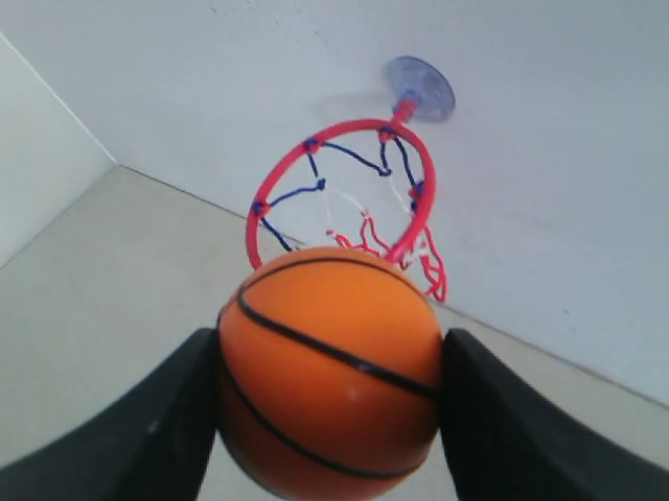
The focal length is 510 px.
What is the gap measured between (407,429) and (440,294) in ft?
1.21

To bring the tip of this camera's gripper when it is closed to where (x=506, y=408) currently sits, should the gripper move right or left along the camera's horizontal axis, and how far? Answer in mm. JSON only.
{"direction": "right", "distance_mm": 29}

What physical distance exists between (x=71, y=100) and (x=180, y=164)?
24.0cm

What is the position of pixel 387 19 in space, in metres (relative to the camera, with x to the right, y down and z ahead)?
(0.025, -0.098, 0.241)

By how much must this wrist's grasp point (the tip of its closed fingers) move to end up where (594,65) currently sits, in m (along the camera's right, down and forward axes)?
(0.097, -0.092, 0.072)

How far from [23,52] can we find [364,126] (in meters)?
0.66

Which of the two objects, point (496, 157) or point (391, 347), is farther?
point (496, 157)

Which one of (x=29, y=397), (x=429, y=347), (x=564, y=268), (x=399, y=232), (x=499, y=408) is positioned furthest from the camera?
(x=29, y=397)

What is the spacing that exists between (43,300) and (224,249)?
11.67 inches

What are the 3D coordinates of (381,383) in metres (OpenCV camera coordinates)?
(0.008, 0.027, 0.090)

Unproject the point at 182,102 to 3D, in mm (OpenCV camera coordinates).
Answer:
(-139, -117, 479)

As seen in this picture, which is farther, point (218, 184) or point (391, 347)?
point (218, 184)

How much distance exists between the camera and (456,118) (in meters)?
0.26

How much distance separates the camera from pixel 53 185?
0.84 meters

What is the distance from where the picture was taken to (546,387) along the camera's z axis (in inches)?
14.54

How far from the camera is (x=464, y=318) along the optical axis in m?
0.43

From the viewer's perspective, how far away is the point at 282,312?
104 mm

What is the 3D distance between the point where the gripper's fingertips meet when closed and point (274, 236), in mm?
477

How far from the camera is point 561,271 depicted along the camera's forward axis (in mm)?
298

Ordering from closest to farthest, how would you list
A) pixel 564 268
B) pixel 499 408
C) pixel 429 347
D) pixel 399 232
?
pixel 499 408
pixel 429 347
pixel 564 268
pixel 399 232

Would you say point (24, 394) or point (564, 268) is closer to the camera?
point (564, 268)

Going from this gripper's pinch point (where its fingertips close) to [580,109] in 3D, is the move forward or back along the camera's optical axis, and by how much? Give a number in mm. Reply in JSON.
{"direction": "forward", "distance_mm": 90}

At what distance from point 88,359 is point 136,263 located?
5.59 inches

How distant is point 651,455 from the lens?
1.039 feet

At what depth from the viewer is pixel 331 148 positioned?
1.109ft

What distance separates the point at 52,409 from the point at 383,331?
23.25 inches

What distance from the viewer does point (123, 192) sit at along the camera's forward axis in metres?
0.84
